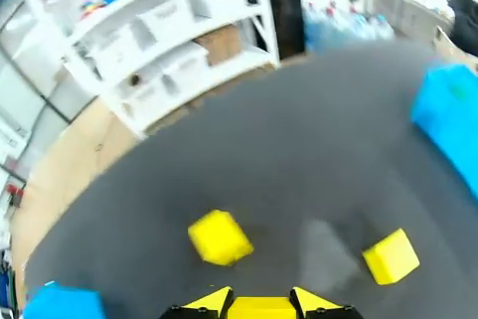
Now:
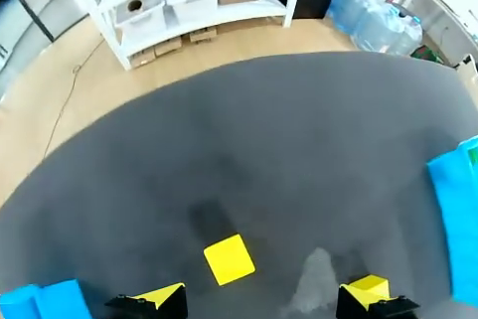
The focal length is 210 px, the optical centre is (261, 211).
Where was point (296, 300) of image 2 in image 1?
[307, 277]
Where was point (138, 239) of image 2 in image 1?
[150, 246]
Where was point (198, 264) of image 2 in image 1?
[201, 257]
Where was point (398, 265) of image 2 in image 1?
[414, 218]
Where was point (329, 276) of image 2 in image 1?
[338, 248]
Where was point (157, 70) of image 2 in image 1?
hidden
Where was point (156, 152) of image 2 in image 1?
[162, 174]
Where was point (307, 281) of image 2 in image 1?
[313, 255]
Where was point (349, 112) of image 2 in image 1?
[317, 101]
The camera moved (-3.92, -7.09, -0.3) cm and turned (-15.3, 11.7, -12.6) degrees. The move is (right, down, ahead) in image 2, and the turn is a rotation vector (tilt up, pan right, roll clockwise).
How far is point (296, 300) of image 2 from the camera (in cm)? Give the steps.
Same point in image 1: (307, 277)
Lens distortion: too large to triangulate
Estimated depth ≈ 18.4 cm
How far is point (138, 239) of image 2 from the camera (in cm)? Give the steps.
Same point in image 1: (150, 246)
Lens distortion: too large to triangulate
Estimated depth ≈ 17.5 cm
